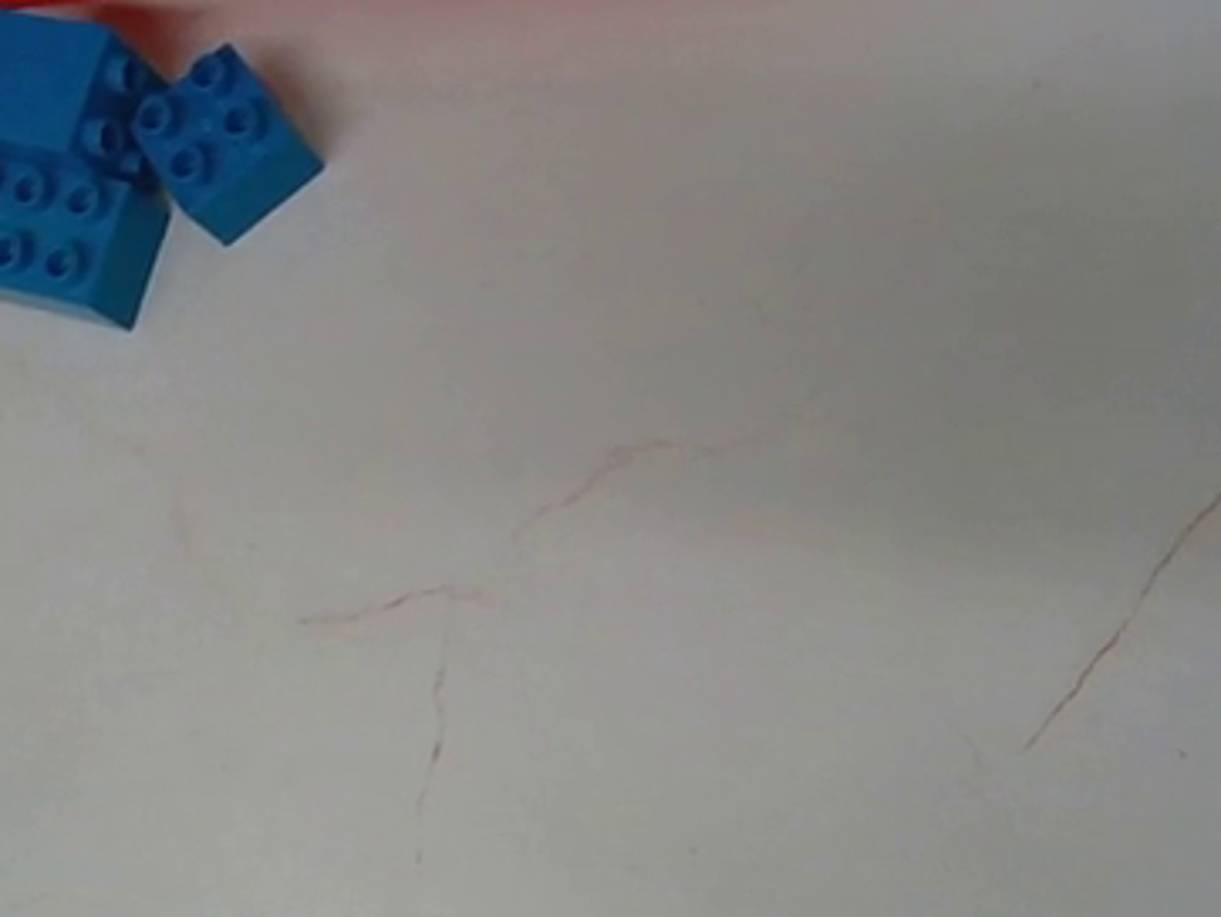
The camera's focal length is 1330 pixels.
Is the chunky blue plastic brick seen at <231, 160> too wide for a 2 cm grip?
=> Yes
If we moved the chunky blue plastic brick seen at <231, 160> instead of the camera, which way sideways would it need to go to be horizontally centred in the photo?
=> Right
